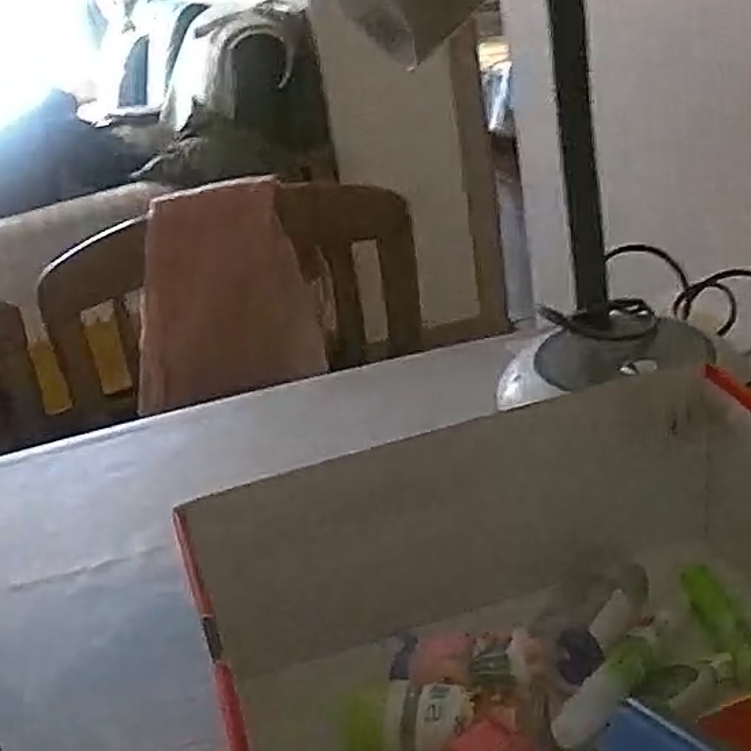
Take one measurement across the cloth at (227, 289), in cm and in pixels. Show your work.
Physical size ~ 18.7 cm
Opposite edges: (144, 306), (305, 275)
Size in the image = sqrt((305 - 144)**2 + (306 - 275)**2) = 164 px
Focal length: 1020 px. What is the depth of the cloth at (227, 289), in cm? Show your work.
Distance from the camera = focal length * physical size / size in the image = 1020 * 18.7 / 164 = 116.3 cm
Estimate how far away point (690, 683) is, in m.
0.395
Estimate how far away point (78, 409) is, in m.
1.162
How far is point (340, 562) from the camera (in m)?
0.469
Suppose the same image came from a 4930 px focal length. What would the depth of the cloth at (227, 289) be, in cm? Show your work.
Distance from the camera = focal length * physical size / size in the image = 4930 * 18.7 / 164 = 562.1 cm
